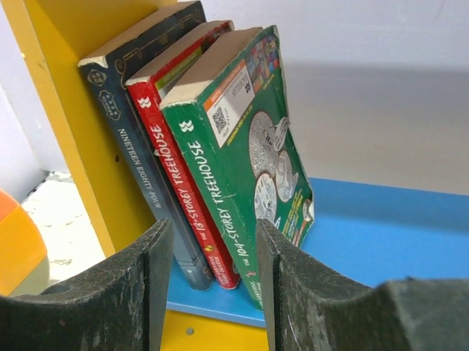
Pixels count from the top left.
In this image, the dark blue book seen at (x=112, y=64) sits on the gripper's left.
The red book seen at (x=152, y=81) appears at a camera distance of nineteen centimetres.
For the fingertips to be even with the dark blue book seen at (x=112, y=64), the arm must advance nine centimetres.
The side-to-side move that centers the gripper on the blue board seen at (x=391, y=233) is eighteen centimetres right.
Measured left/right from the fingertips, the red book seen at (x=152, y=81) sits four centimetres left.
